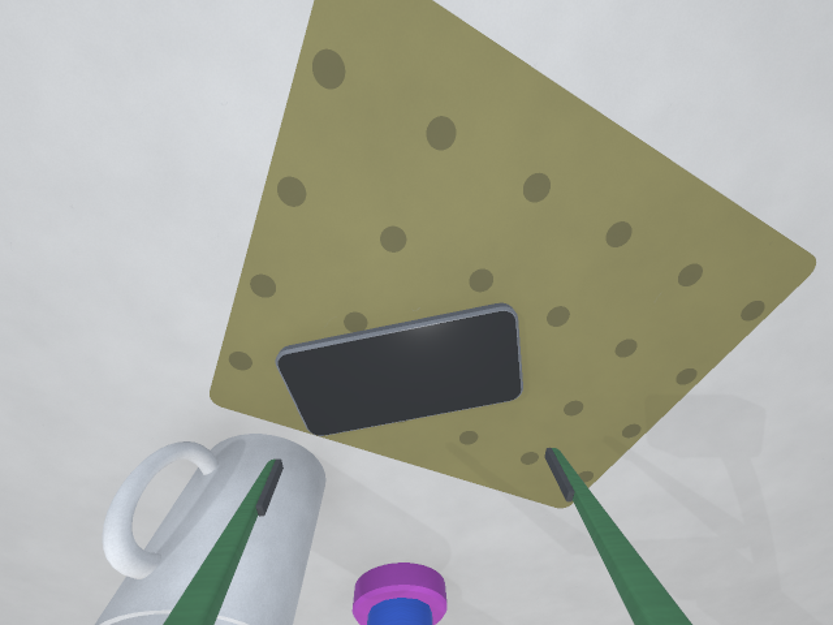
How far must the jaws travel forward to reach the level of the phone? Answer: 7.0 centimetres.
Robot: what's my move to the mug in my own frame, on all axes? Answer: Left: 11.1 centimetres; down: 6.5 centimetres; forward: 2.0 centimetres.
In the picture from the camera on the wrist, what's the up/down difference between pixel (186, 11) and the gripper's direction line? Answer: Up: 16.1 centimetres.
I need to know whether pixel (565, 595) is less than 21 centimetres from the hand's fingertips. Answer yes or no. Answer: No.
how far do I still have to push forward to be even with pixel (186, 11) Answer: 7.5 centimetres.
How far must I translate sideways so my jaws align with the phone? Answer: Left: 0.3 centimetres.
